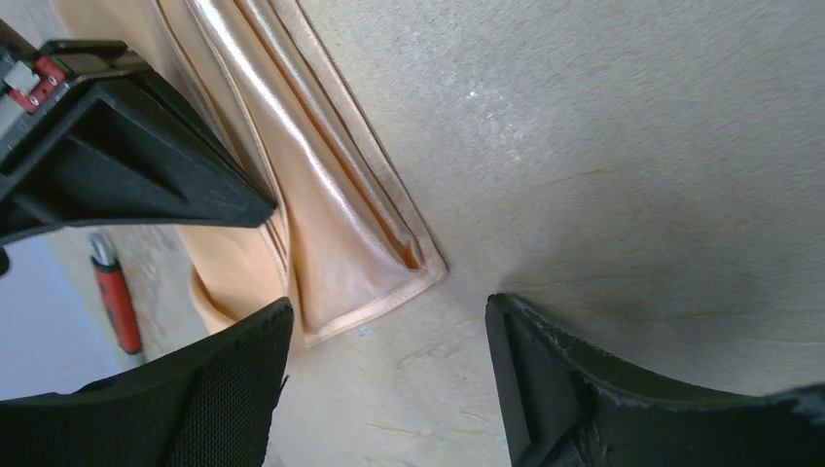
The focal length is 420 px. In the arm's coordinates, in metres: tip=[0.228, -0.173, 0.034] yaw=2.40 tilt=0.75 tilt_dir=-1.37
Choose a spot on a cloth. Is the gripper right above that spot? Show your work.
Cloth: at (341, 255)
Where the gripper would land: (434, 281)
Gap right in the image ~ -0.050 m
Gap up in the image ~ -0.003 m
Image right, in the arm's axes = (cos(yaw), sin(yaw)) = (cos(2.40), sin(2.40)) = (-0.737, 0.675)
Image up, in the arm's axes = (-sin(yaw), cos(yaw)) = (-0.675, -0.737)
Move = gap right * image right + gap up * image up = -0.050 * (-0.737, 0.675) + (-0.003) * (-0.675, -0.737) = (0.039, -0.032) m
New position = tip + move = (0.228, -0.173) + (0.039, -0.032) = (0.267, -0.205) m
Distance to move = sqrt(0.039**2 + (-0.032)**2) = 0.050 m
Lined up (within 0.02 m)? 0.050 >= 0.02, so no
